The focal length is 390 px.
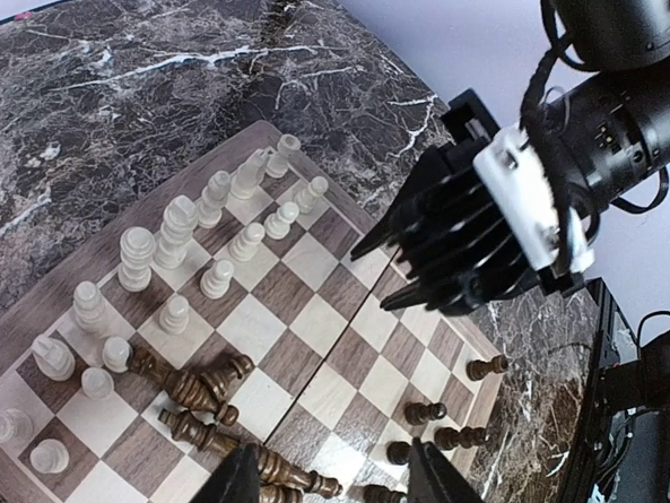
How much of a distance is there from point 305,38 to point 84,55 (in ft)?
0.81

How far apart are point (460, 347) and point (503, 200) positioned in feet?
0.70

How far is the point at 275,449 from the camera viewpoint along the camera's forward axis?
0.19 m

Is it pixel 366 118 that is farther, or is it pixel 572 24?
pixel 366 118

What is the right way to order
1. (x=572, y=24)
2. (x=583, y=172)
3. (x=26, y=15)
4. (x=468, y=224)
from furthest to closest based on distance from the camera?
(x=26, y=15) > (x=583, y=172) > (x=572, y=24) > (x=468, y=224)

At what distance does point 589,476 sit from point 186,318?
48.5 centimetres

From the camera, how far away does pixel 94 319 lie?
0.15 meters

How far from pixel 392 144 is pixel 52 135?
0.31 m

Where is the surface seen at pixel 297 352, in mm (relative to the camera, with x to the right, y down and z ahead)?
(-21, 58, 217)

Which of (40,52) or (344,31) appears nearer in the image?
(40,52)

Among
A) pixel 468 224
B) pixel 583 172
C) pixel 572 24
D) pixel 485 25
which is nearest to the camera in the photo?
pixel 468 224

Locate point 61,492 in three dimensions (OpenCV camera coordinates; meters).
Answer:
(-0.125, 0.111, 0.123)

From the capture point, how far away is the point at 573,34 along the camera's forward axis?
0.403 feet

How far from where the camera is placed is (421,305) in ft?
0.92

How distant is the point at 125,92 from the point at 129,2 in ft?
0.45

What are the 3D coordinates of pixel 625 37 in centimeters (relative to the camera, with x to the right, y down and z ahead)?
(11.2, -8.2, 10.4)

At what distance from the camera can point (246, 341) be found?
0.671 ft

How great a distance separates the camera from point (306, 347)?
221 mm

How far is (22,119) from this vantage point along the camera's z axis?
202 millimetres

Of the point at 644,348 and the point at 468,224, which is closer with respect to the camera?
the point at 468,224

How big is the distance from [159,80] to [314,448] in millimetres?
294

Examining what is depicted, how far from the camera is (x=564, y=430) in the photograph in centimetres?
35.5

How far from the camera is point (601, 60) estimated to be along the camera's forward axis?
121 mm
